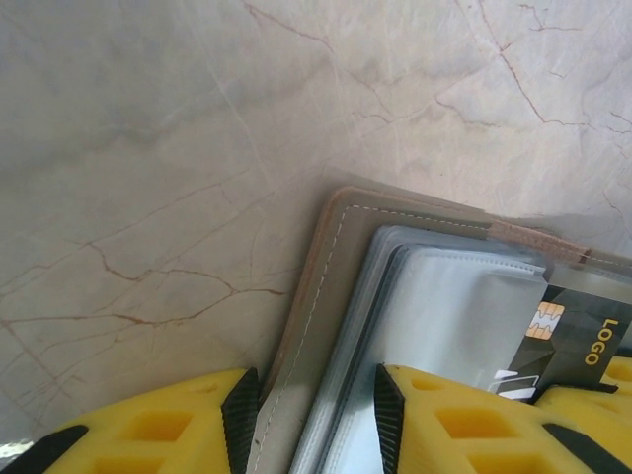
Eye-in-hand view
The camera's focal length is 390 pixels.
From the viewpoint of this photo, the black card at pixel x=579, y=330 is 12.1 cm away.
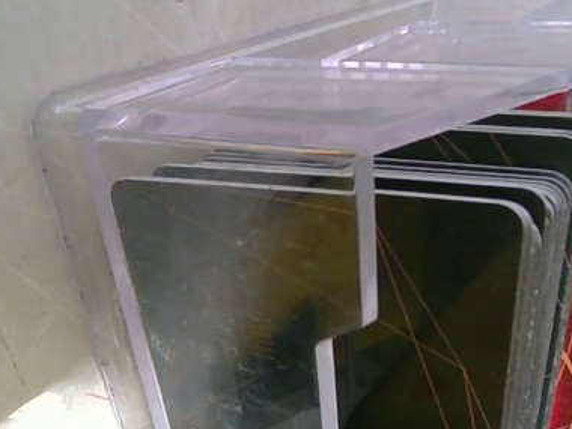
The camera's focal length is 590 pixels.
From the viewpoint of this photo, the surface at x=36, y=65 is 8.0 cm away.
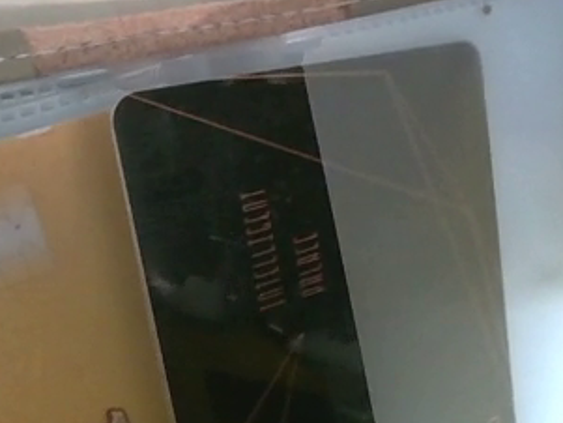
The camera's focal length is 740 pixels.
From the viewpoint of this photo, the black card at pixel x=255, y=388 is 9.5 cm away.
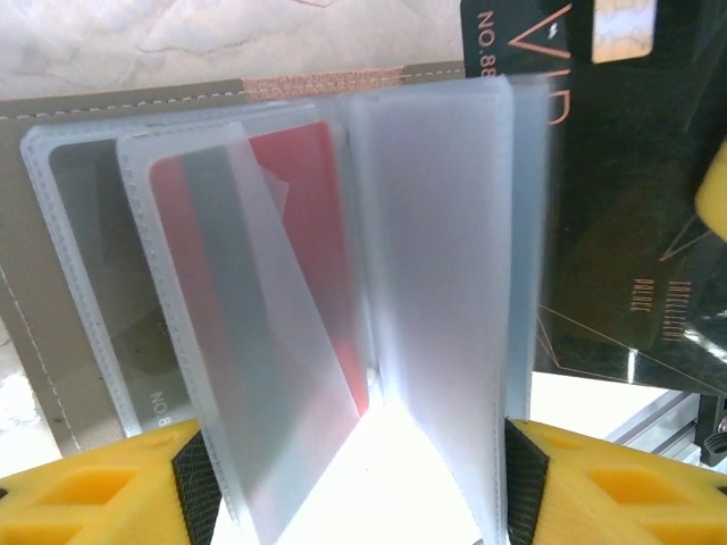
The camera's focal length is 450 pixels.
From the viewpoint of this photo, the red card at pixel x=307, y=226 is 10.6 cm away.
